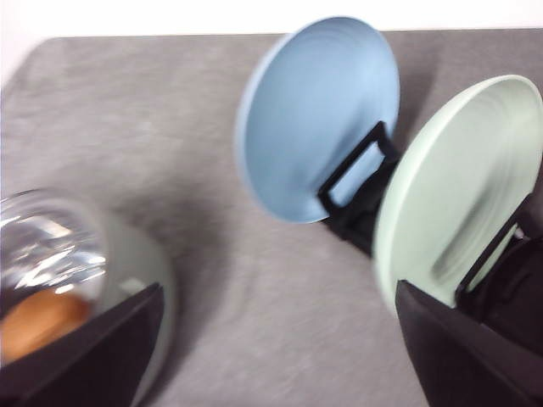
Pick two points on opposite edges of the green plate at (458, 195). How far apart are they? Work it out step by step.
Actual size ~ 18.5 cm
Edges: (384, 296), (529, 80)
Size in the image = sqrt((529 - 384)**2 + (296 - 80)**2) = 260 px
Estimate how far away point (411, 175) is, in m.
0.238
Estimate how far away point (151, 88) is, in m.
0.662
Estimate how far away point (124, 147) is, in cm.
61.4
